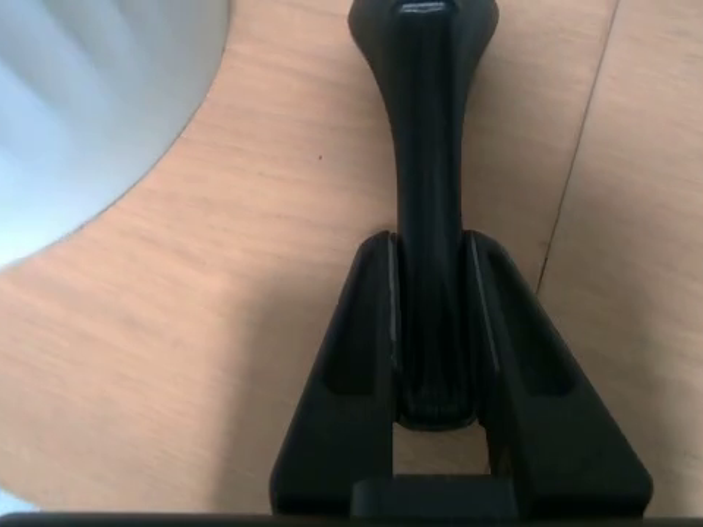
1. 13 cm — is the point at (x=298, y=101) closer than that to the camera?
No.
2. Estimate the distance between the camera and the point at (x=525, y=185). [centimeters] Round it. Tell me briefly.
Around 16 cm.
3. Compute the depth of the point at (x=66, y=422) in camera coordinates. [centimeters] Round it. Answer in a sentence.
It's roughly 14 cm from the lens.
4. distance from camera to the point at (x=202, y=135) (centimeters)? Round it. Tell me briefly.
Roughly 18 cm.
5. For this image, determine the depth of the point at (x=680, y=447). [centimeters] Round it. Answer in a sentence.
That's 12 cm.
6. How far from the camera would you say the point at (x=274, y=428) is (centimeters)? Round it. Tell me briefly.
About 14 cm.
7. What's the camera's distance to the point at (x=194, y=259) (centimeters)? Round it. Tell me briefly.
Maybe 16 cm.
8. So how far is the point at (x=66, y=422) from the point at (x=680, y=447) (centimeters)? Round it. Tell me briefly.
Roughly 17 cm in a straight line.
